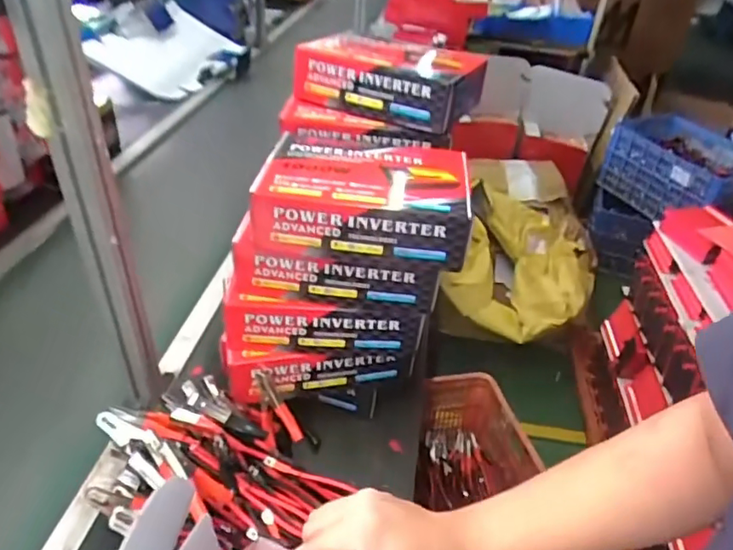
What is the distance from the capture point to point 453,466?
5.088 ft

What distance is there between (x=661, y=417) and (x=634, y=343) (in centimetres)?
117.0

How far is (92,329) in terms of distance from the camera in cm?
73.0

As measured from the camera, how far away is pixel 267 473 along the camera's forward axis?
730 millimetres

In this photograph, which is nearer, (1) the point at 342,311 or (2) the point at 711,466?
(2) the point at 711,466

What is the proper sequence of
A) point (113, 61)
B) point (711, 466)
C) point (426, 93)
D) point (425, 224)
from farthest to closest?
point (113, 61) → point (426, 93) → point (425, 224) → point (711, 466)

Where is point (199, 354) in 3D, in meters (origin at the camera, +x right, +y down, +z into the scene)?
(-0.270, 0.129, 0.913)

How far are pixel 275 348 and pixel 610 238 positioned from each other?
2.176 metres

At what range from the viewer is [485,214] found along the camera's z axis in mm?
2173

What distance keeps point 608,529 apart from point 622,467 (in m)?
0.046

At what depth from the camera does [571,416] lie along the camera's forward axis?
1953mm

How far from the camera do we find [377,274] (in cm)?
70.8

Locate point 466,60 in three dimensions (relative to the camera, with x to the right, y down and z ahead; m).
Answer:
(0.159, -0.342, 0.882)

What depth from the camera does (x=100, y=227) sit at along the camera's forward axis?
2.175ft

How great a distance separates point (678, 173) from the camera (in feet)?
6.886

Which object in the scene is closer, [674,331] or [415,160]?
[415,160]

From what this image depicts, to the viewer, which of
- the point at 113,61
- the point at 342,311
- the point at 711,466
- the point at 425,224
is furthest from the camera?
the point at 113,61

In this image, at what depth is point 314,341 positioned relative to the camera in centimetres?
76.1

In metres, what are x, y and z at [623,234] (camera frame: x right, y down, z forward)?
(1.172, -0.185, 2.494)

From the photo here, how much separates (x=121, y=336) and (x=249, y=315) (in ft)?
0.566

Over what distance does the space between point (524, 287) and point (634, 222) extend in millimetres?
887

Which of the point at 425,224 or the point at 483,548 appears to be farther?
the point at 425,224

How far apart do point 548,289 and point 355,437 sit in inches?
47.77
